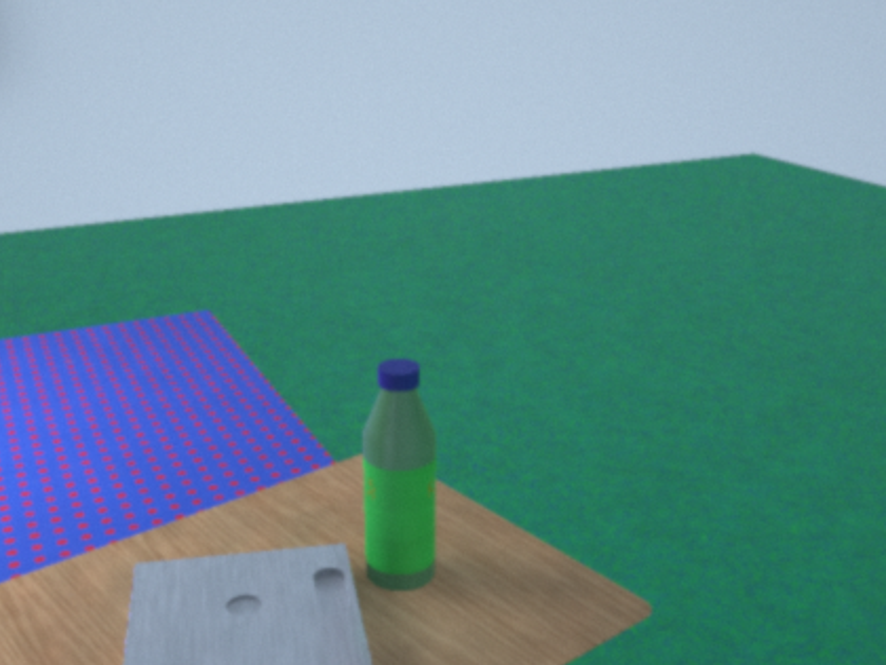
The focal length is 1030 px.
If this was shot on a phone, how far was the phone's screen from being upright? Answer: approximately 20°
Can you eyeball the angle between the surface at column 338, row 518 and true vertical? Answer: approximately 90°
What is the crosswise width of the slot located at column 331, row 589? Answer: approximately 1 inch
